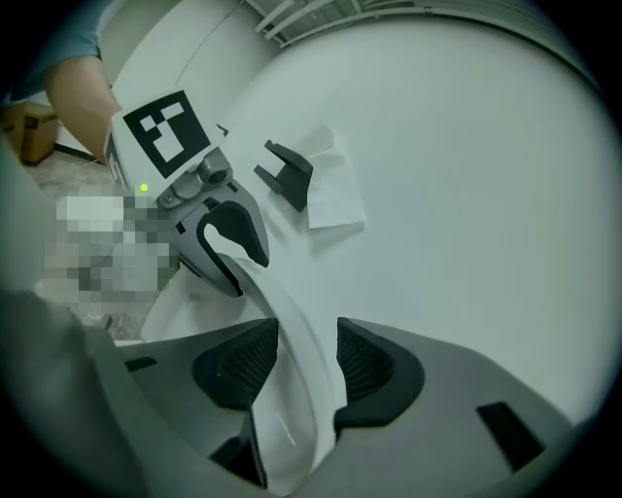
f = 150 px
Pixel (327, 237) or pixel (411, 283): which one is nearer the camera? Return JSON.
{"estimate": "pixel (411, 283)"}
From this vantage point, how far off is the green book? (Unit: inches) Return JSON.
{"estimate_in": null}
Where in the image do you see a white paper sheet, and how far from the camera (in inches)? Return JSON.
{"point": [336, 199], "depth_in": 11.0}
Find the distance between pixel (325, 232) and the camera. (Unit: inches) Return JSON.
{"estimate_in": 11.9}
